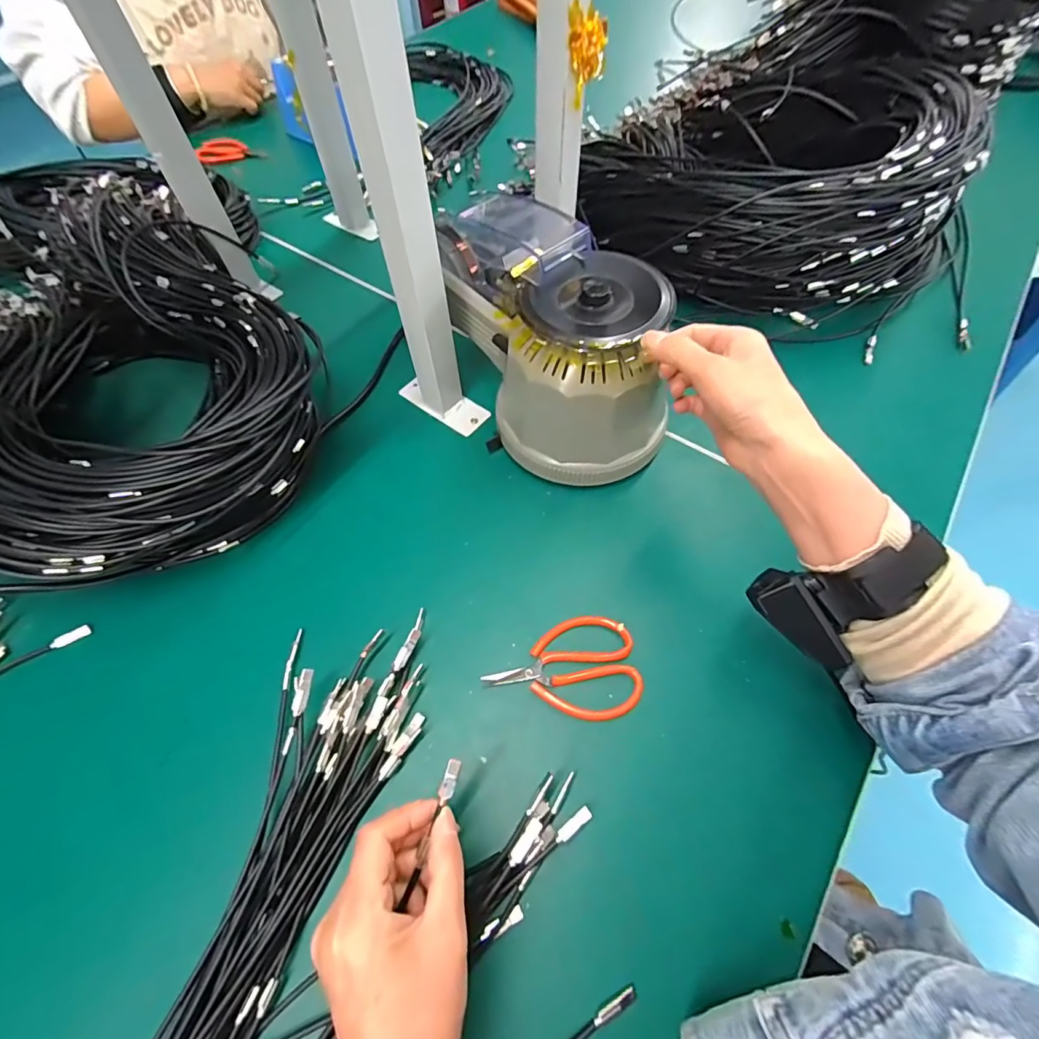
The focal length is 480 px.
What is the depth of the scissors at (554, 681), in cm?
36.4
